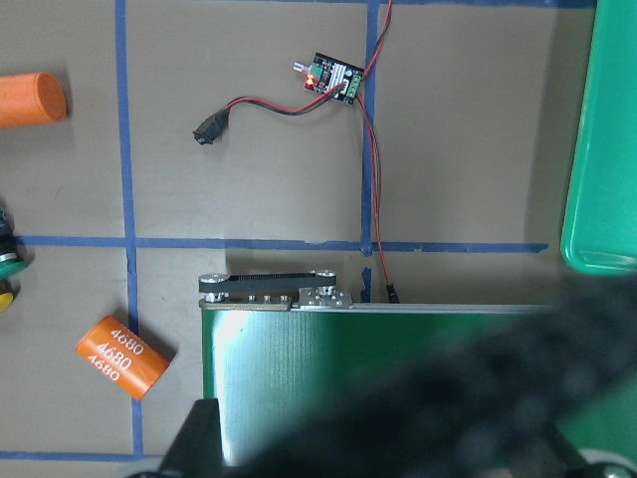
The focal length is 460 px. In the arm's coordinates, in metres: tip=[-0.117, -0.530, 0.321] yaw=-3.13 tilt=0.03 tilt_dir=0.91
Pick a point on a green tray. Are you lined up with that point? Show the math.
Green tray: pixel (600, 218)
Spot straight below the gripper: (339, 256)
Gap right in the image ≈ 0.265 m
Gap up in the image ≈ 0.038 m
Image right, in the arm's axes = (cos(yaw), sin(yaw)) = (cos(-3.13), sin(-3.13)) = (-1.000, -0.012)
Image up, in the arm's axes = (-sin(yaw), cos(yaw)) = (0.012, -1.000)
Move = gap right × image right + gap up × image up = 0.265 × (-1.000, -0.012) + 0.038 × (0.012, -1.000) = (-0.265, -0.041) m
Goal = tip + move = (-0.117, -0.530) + (-0.265, -0.041) = (-0.382, -0.571) m
Distance to move = √((-0.265)² + (-0.041)²) = 0.268 m
Lined up (within 0.02 m)? 0.268 ≥ 0.02, so no
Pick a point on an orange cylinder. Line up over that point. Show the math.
Orange cylinder: pixel (32, 97)
Spot straight below the gripper: (339, 256)
Gap right in the image ≈ -0.283 m
Gap up in the image ≈ 0.157 m
Image right, in the arm's axes = (cos(yaw), sin(yaw)) = (cos(-3.13), sin(-3.13)) = (-1.000, -0.012)
Image up, in the arm's axes = (-sin(yaw), cos(yaw)) = (0.012, -1.000)
Move = gap right × image right + gap up × image up = -0.283 × (-1.000, -0.012) + 0.157 × (0.012, -1.000) = (0.285, -0.154) m
Goal = tip + move = (-0.117, -0.530) + (0.285, -0.154) = (0.168, -0.684) m
Distance to move = √(0.285² + (-0.154)²) = 0.324 m
Lined up already (within 0.02 m)? 0.324 ≥ 0.02, so no
